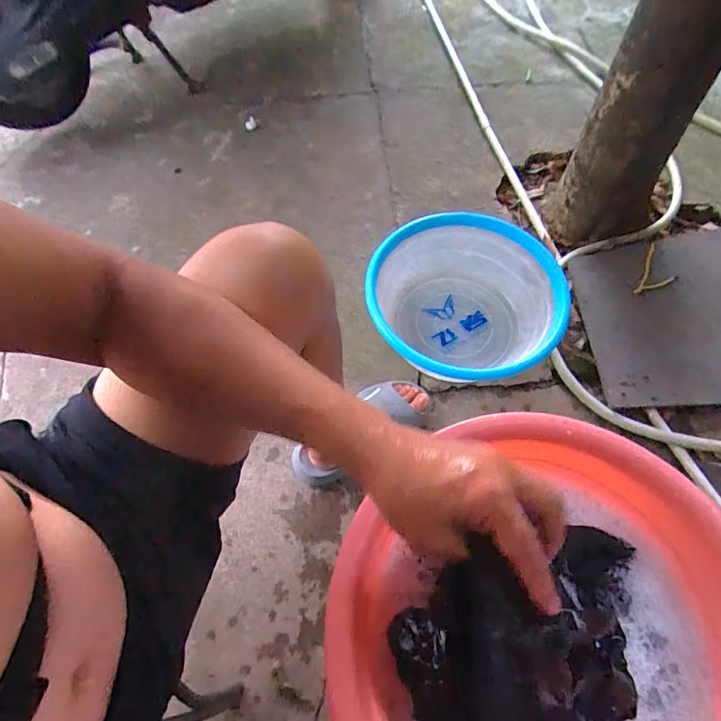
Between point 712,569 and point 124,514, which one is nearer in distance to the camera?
point 124,514

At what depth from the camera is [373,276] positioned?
0.882 meters

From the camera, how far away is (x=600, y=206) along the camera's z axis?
0.987m

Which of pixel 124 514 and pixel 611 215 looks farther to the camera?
pixel 611 215

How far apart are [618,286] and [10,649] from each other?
111.7cm

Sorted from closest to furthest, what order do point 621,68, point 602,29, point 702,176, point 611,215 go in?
1. point 621,68
2. point 611,215
3. point 702,176
4. point 602,29

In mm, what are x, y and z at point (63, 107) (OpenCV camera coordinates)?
(-727, -619, 1063)

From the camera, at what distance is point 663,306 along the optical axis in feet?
3.094

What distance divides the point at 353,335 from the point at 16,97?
0.953 m

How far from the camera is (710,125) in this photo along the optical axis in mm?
1199

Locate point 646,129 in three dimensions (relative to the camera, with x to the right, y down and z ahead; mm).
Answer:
(563, -455, 854)

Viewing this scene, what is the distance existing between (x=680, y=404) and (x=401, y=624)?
28.98 inches

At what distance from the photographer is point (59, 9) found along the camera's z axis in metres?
0.950

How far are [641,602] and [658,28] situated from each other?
0.907 meters

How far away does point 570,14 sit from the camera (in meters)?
1.840

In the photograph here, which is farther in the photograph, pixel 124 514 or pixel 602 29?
pixel 602 29

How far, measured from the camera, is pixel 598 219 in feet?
3.346

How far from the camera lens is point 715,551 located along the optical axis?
1.538ft

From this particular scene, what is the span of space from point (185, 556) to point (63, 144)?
4.249 ft

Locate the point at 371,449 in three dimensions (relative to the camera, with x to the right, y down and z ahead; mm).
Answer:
(7, 61, 294)

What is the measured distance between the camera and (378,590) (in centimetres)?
53.0

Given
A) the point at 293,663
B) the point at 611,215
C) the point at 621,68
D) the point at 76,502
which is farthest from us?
the point at 611,215

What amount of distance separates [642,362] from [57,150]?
5.163 feet
